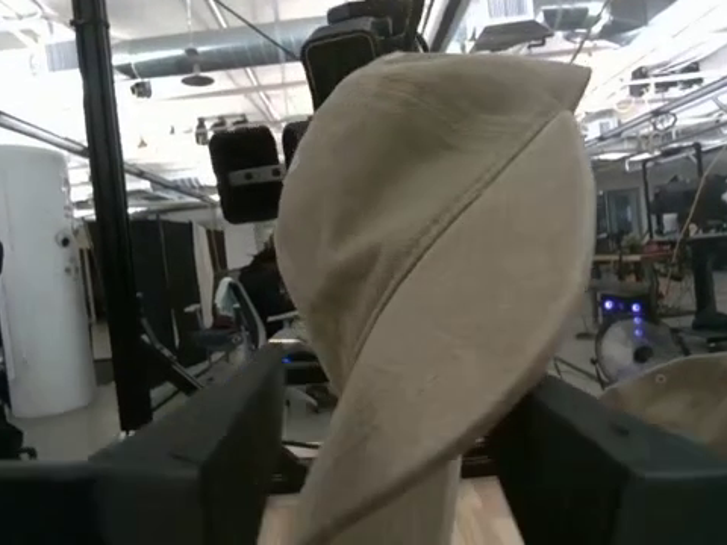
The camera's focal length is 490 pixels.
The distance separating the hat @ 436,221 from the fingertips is 3.5 cm.
